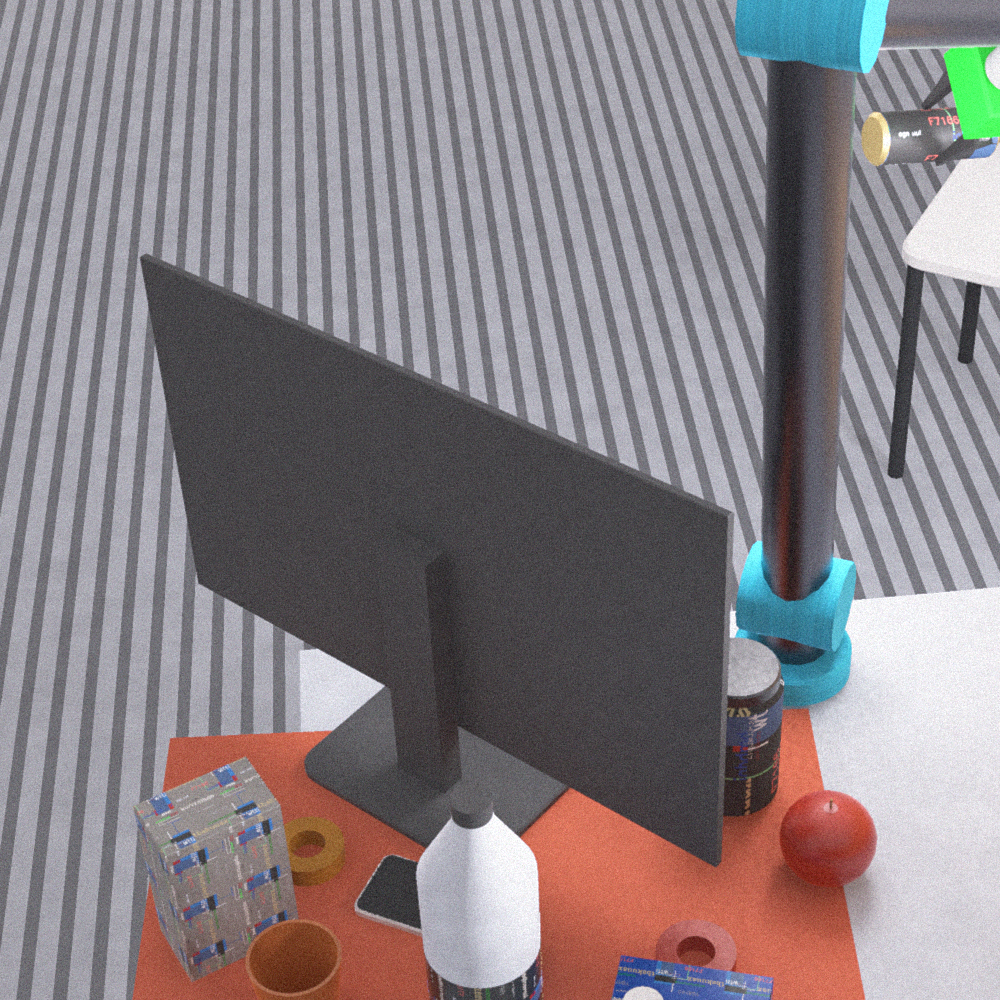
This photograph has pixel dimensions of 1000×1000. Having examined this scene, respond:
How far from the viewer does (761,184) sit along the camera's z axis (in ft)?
14.317

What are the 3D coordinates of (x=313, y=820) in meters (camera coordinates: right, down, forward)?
(-0.166, 0.285, 1.825)

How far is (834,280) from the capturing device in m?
1.630

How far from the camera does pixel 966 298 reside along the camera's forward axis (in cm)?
374.4

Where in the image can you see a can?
(914, 136)

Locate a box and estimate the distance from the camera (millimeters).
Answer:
[216,865], 1653 millimeters

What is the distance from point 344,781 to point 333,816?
36 mm

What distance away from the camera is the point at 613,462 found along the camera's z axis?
151.2 cm

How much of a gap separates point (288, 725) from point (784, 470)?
61.11 inches

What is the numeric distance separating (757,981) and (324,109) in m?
3.406

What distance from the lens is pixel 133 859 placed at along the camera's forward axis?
116.77 inches

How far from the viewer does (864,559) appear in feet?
11.183

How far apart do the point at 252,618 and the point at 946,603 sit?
1571 mm

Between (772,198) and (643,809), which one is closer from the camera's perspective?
(772,198)

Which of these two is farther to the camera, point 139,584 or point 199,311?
point 139,584

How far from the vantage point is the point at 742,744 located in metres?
1.768

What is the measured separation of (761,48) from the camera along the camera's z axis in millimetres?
1482

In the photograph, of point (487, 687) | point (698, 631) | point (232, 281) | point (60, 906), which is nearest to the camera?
point (698, 631)

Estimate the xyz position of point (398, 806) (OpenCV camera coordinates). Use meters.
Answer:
(-0.091, 0.275, 1.846)
